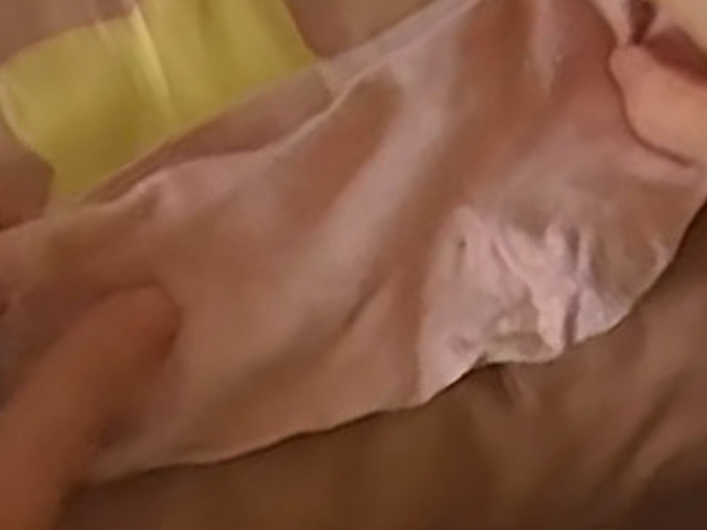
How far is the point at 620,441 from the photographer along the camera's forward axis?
354 millimetres

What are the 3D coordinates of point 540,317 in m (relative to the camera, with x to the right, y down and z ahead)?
(0.043, 0.012, 0.320)

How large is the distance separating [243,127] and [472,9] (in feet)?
0.211

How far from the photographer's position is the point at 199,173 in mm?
304

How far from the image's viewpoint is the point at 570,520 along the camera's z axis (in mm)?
371

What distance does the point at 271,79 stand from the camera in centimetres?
36.5

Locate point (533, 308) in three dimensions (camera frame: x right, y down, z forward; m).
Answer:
(0.042, 0.010, 0.321)

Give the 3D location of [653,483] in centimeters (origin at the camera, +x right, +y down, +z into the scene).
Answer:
(8.2, 5.9, 37.5)

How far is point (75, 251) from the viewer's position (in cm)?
29.6

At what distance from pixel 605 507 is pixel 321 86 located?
0.444 ft

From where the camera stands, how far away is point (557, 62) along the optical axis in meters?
0.351

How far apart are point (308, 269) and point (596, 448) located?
9.4 centimetres

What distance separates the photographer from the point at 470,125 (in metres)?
0.333

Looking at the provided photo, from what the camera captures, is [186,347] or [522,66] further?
[522,66]

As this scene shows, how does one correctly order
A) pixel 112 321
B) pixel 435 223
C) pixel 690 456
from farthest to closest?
pixel 690 456, pixel 435 223, pixel 112 321

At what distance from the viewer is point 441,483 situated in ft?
1.126

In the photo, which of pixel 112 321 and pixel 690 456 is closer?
pixel 112 321

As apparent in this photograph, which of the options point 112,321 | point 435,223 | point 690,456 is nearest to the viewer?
point 112,321

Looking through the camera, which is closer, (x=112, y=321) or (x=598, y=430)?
(x=112, y=321)

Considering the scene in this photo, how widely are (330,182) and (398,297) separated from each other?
0.031 metres

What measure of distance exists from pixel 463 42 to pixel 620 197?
54 millimetres

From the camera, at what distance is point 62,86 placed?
1.199ft

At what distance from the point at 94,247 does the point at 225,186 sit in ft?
0.101
